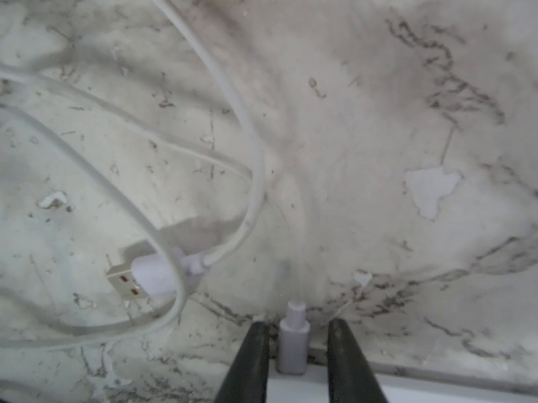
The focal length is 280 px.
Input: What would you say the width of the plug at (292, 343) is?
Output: 1.0 cm.
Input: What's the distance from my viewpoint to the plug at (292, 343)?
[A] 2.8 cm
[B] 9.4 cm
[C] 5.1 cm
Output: B
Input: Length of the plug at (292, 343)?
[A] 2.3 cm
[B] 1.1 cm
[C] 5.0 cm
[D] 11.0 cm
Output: A
